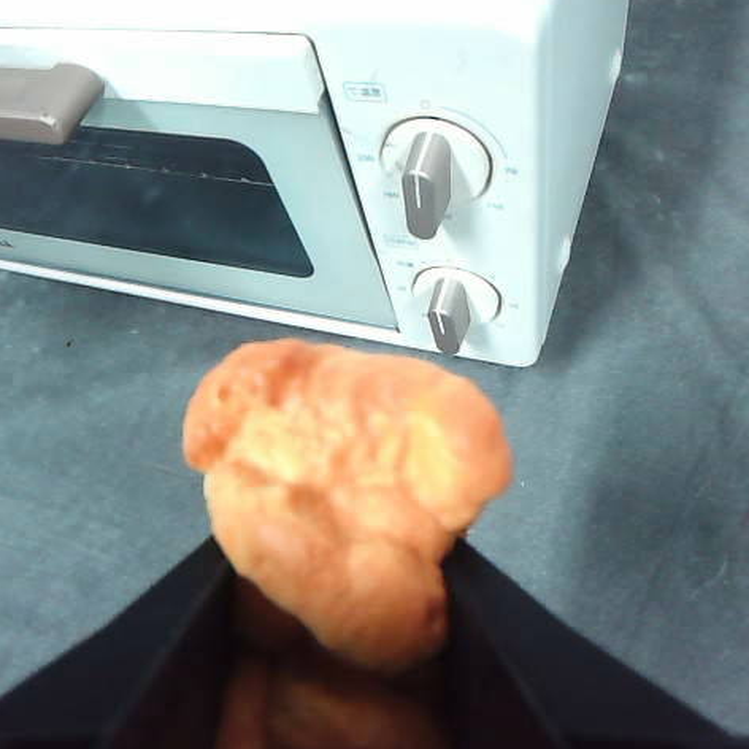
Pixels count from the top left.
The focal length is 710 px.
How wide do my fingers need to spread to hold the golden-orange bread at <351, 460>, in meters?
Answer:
0.043 m.
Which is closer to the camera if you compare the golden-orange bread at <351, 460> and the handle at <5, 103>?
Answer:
The golden-orange bread.
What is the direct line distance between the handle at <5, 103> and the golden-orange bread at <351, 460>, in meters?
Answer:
0.209 m.
